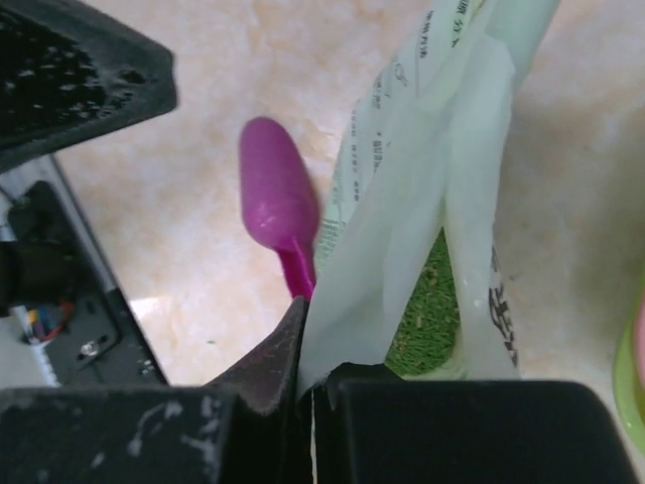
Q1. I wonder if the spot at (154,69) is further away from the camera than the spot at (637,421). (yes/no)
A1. no

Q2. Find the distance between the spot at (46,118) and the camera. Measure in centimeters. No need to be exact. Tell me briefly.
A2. Approximately 7 cm.

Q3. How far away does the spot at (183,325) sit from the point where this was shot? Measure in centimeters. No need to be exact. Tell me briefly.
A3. Roughly 41 cm.

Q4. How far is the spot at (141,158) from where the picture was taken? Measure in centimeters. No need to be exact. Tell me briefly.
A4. 43 cm from the camera.

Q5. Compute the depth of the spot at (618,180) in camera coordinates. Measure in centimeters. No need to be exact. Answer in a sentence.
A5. The camera is 29 cm from the spot at (618,180).

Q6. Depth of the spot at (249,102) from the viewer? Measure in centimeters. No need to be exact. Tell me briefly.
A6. 39 cm.

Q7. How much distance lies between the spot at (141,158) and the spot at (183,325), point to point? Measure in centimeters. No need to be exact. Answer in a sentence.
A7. The distance is about 17 cm.

